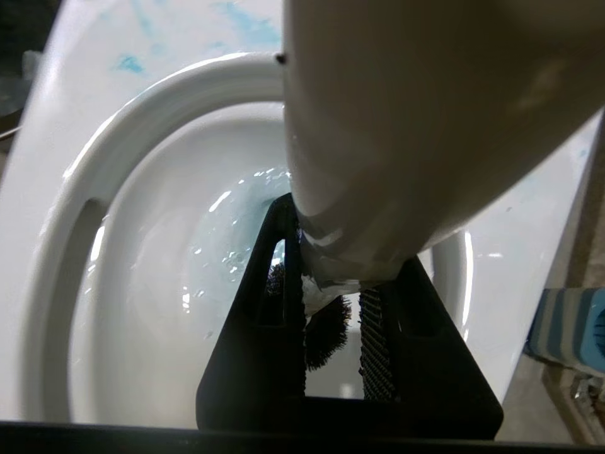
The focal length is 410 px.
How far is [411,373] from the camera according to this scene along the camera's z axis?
74mm

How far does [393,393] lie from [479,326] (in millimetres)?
220

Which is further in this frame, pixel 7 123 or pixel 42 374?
pixel 7 123

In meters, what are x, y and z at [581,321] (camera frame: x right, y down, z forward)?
(0.373, 0.127, 0.555)

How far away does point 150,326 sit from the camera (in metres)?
0.367

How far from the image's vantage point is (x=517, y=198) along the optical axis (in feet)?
0.922

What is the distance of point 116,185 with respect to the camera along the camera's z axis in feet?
1.050

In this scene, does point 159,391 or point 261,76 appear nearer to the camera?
point 261,76

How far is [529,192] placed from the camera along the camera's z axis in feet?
0.925

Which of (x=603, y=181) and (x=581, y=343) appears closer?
(x=581, y=343)

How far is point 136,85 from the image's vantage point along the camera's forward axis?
11.04 inches

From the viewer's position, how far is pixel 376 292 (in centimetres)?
9.6

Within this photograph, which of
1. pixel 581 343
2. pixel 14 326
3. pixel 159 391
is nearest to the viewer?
pixel 14 326

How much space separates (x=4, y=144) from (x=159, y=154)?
20.0 cm

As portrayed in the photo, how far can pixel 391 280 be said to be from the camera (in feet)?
0.317

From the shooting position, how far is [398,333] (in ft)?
0.269

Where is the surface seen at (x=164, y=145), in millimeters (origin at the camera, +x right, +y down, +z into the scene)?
(-120, -70, 347)

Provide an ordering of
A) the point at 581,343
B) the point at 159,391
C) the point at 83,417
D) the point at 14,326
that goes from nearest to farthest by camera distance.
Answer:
the point at 14,326, the point at 83,417, the point at 159,391, the point at 581,343

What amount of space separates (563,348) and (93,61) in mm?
642

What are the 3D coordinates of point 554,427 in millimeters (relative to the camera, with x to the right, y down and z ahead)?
(402, 319, 657)

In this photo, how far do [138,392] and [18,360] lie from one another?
0.116 m

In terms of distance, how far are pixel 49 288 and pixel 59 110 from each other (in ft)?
0.408

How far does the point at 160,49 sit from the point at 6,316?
0.206 metres
